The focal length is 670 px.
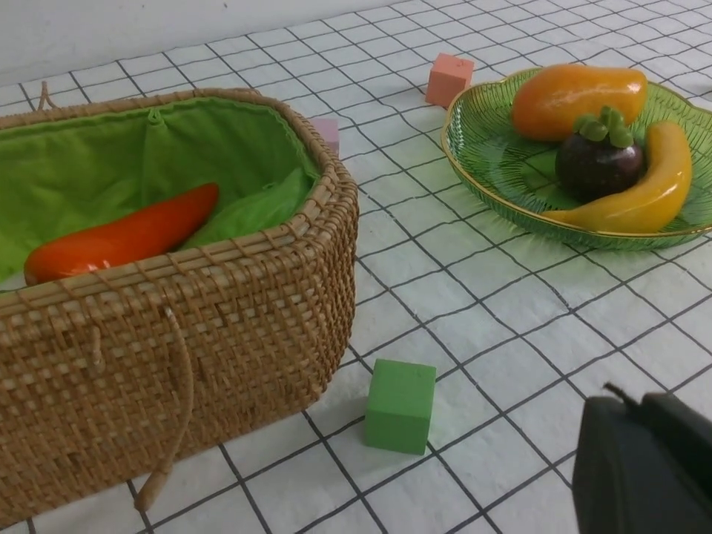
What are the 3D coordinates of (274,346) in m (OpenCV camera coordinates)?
(-0.040, 0.039, 0.330)

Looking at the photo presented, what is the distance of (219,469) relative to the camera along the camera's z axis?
1.146 feet

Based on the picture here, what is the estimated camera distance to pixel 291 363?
34.4cm

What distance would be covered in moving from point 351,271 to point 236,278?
94 mm

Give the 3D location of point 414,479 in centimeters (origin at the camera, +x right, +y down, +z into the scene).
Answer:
(3.0, 11.0, 34.7)

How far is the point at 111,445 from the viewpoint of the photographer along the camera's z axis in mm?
319

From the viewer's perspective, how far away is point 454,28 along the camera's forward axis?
78.7 centimetres

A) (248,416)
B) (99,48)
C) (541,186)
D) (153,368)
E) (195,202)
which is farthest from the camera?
(99,48)

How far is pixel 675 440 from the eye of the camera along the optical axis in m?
0.096

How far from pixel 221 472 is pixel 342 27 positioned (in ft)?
1.915

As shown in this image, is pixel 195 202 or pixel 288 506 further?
pixel 195 202

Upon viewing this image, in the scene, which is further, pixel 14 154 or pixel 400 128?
pixel 400 128

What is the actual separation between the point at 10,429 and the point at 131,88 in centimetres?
45.3

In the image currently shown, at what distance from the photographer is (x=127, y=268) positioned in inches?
11.13

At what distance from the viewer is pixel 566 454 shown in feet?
1.179

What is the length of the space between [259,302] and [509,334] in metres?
0.186

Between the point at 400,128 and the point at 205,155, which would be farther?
the point at 400,128

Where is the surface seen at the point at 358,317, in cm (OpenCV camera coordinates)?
(0.2, 3.3, 43.3)

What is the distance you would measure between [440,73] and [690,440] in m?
0.569

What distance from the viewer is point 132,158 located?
40.2 cm

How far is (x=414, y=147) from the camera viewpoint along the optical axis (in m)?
0.592

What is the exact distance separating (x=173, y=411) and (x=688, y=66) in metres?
0.667

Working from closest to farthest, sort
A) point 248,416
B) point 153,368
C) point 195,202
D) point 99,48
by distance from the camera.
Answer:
1. point 153,368
2. point 248,416
3. point 195,202
4. point 99,48
